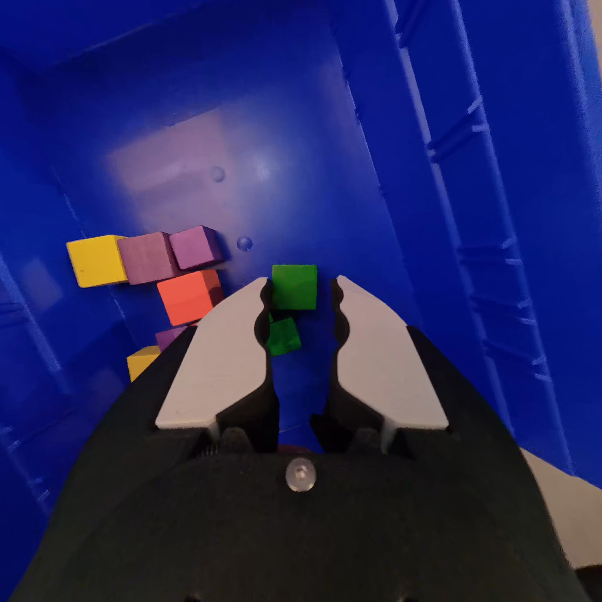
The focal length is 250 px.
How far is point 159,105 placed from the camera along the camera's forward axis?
5.86 inches

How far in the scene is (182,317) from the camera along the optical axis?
14.0cm

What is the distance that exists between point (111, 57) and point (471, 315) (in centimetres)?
24.2

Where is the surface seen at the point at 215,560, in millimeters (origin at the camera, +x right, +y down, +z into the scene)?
(-13, 40, 39)

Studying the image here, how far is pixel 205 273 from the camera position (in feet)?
0.464

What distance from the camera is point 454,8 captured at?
78 mm

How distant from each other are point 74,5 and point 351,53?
0.456 ft

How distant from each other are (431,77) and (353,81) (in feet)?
0.212

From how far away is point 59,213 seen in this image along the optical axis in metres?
0.147

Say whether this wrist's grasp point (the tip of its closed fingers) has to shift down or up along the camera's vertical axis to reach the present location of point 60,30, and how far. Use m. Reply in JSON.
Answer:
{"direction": "up", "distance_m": 0.130}

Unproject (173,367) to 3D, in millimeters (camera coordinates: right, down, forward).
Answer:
(-38, 20, 76)

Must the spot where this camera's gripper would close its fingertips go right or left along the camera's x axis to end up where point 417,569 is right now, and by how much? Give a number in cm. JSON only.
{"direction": "right", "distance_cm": 1.7}

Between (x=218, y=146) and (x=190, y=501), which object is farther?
(x=218, y=146)

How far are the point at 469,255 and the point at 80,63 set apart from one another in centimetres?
23.4

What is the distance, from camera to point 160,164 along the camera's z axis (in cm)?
15.3

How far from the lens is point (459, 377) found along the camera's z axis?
0.073 m

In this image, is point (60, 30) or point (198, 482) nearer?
point (198, 482)

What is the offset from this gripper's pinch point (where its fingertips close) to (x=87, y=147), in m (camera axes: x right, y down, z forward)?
(-0.129, -0.081, 0.008)

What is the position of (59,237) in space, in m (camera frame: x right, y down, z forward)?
(-0.137, -0.036, 0.143)

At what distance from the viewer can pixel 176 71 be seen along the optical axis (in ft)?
0.480

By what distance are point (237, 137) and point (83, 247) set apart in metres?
0.105

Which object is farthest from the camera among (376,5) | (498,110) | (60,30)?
(60,30)

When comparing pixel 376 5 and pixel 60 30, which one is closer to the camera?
pixel 376 5

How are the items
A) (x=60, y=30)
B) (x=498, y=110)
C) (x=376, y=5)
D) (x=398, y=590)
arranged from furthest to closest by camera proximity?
(x=60, y=30) > (x=376, y=5) > (x=498, y=110) > (x=398, y=590)

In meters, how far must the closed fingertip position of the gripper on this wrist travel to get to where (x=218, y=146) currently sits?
0.097

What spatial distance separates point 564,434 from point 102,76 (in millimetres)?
287

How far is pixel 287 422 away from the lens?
0.179 m
